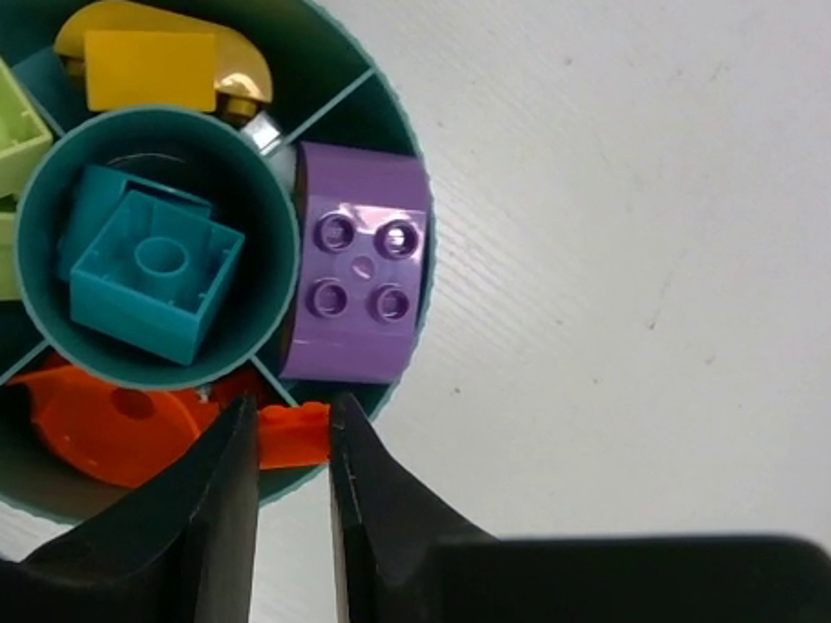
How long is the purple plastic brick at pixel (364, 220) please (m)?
Looks like 0.060 metres.

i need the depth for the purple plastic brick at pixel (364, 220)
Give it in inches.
Close to 7.1 inches.

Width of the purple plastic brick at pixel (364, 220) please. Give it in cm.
Somewhere near 3.1 centimetres.

